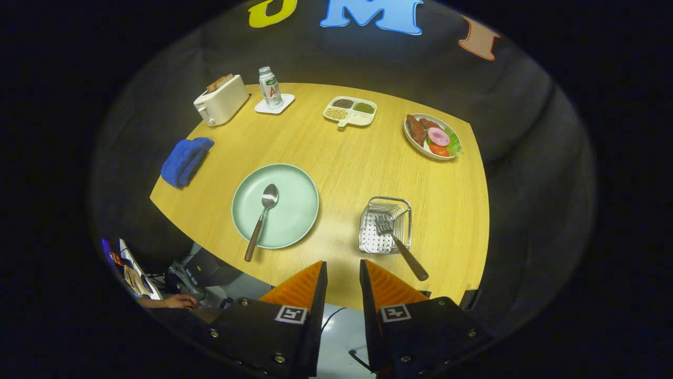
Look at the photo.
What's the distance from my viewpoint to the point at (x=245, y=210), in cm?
The depth is 35.2 cm.
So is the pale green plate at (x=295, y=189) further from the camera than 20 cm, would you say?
yes
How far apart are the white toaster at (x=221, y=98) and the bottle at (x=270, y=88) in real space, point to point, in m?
My estimate is 0.197 m.
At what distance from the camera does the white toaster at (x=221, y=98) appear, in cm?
The depth is 40.3 cm.
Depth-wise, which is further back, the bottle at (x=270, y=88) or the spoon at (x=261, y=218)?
The bottle is further.
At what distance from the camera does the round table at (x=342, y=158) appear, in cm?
It's about 42.9 cm away.
